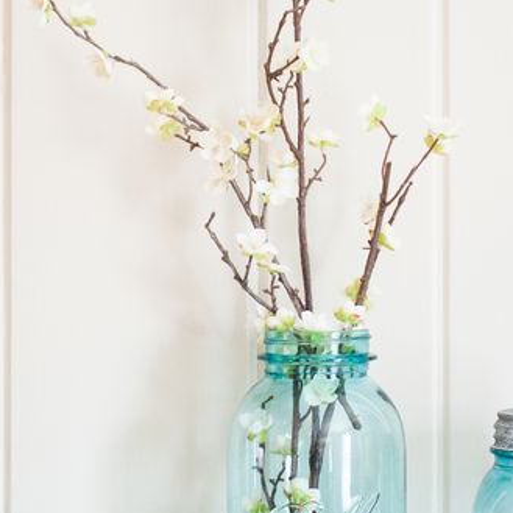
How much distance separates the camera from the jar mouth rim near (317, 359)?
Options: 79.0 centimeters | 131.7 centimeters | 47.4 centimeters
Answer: 131.7 centimeters
